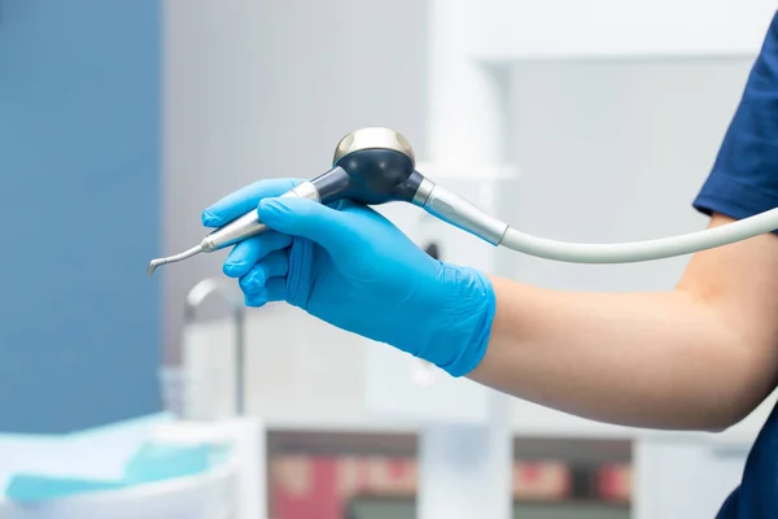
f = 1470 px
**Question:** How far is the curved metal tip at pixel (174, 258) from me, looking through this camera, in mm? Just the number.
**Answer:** 848

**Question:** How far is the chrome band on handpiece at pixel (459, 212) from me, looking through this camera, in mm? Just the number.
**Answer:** 896

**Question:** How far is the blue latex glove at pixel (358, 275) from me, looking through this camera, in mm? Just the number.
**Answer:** 934

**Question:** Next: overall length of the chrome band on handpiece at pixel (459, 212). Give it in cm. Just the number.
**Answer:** 6

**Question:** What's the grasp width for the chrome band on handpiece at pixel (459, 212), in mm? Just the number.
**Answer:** 17

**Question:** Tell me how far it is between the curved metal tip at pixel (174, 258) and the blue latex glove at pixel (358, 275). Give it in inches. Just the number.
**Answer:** 5

